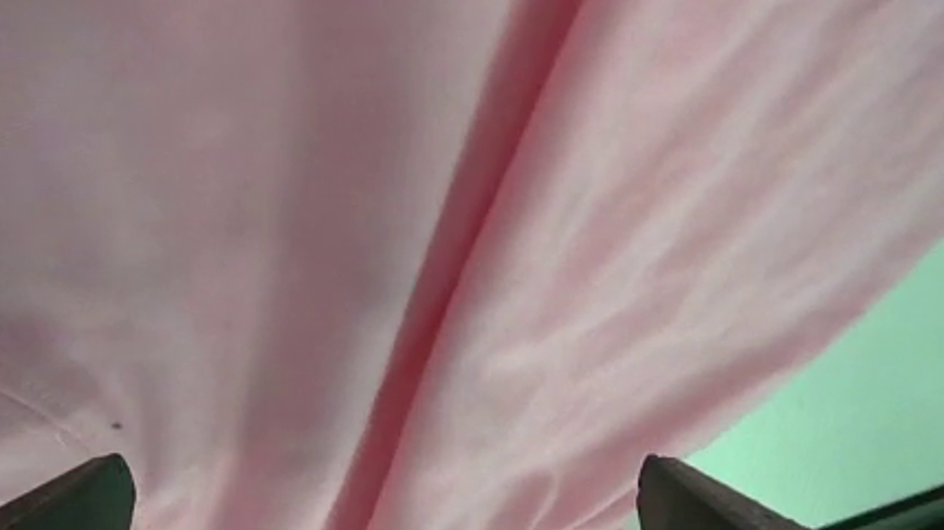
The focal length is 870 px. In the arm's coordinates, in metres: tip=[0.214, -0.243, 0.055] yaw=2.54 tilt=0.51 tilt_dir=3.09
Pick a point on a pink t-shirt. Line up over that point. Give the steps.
Pink t-shirt: pixel (392, 183)
Spot straight below the gripper: (297, 350)
Error right in the picture ≈ 0.021 m
Error up in the picture ≈ 0.033 m
Picture right, in the arm's axes = (cos(yaw), sin(yaw)) = (cos(2.54), sin(2.54)) = (-0.824, 0.566)
Picture up, in the arm's axes = (-sin(yaw), cos(yaw)) = (-0.566, -0.824)
Move = error right × picture right + error up × picture up = 0.021 × (-0.824, 0.566) + 0.033 × (-0.566, -0.824) = (-0.036, -0.015) m
New position = tip + move = (0.214, -0.243) + (-0.036, -0.015) = (0.178, -0.258) m
Distance to move = √((-0.036)² + (-0.015)²) = 0.039 m
Lined up before moving (within 0.02 m)? 0.039 ≥ 0.02, so no
